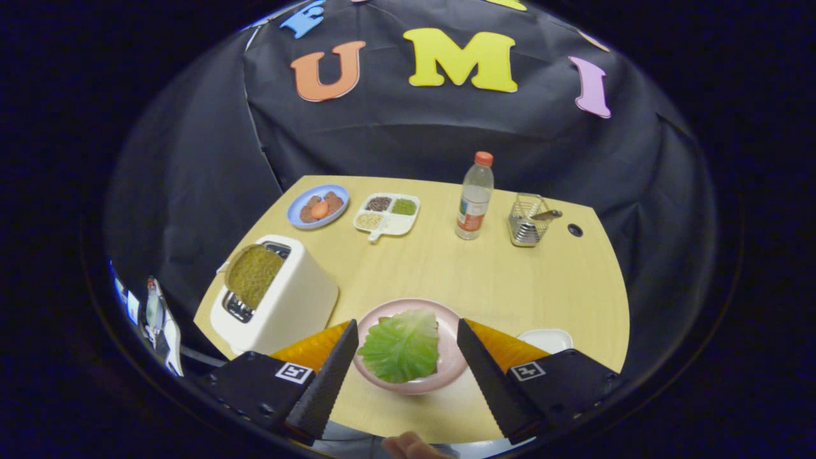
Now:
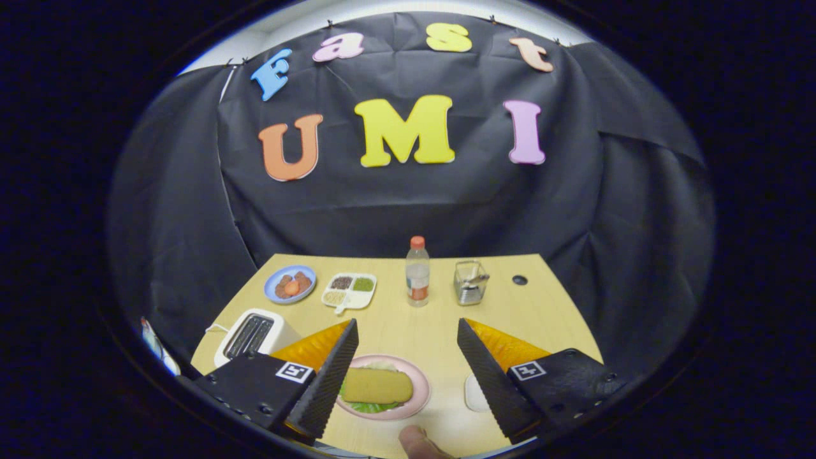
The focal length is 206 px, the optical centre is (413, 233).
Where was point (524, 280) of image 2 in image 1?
[579, 232]
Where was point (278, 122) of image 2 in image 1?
[313, 52]
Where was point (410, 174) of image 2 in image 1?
[466, 98]
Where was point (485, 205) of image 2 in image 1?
[545, 143]
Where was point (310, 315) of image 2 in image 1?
[338, 242]
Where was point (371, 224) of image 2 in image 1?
[417, 145]
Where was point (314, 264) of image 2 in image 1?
[348, 184]
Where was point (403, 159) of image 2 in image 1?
[458, 82]
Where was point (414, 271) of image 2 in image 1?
[472, 194]
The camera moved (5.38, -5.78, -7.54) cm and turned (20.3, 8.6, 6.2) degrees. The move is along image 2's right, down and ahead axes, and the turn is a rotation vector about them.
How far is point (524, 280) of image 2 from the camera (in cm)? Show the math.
Same point in image 1: (579, 232)
Lens distortion: too large to triangulate
Depth by eye ≈ 58.9 cm
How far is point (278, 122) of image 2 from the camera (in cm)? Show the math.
Same point in image 1: (313, 52)
Lens distortion: too large to triangulate
Depth by eye ≈ 59.3 cm
